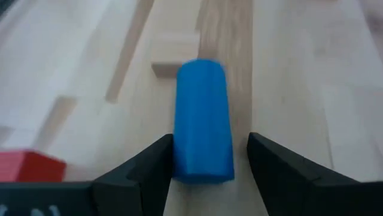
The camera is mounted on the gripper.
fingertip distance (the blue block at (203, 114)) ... 2.2 centimeters.
